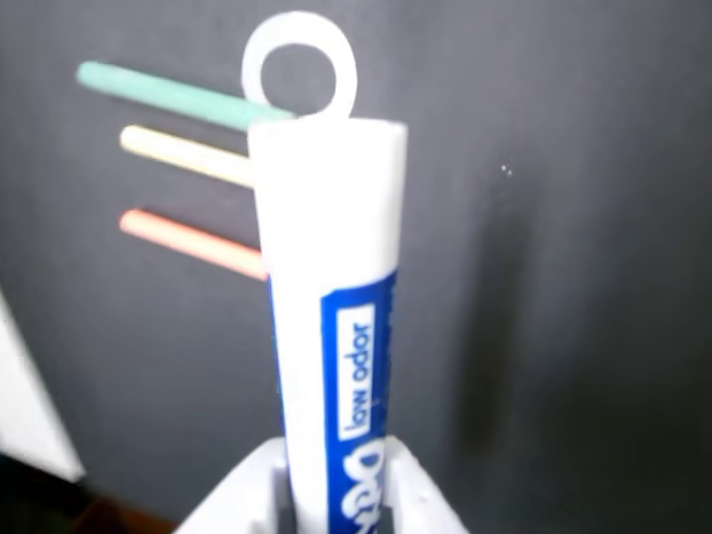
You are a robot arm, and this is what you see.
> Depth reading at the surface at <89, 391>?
The depth of the surface at <89, 391> is 0.233 meters.
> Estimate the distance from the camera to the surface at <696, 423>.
The surface at <696, 423> lies at roughly 0.137 meters from the camera.
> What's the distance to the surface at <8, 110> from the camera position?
The distance from the camera to the surface at <8, 110> is 0.163 meters.
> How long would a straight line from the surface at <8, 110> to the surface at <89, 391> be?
The surface at <8, 110> and the surface at <89, 391> sit about 0.157 meters from each other.
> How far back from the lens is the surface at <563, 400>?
The photo places the surface at <563, 400> at a depth of 0.149 meters.
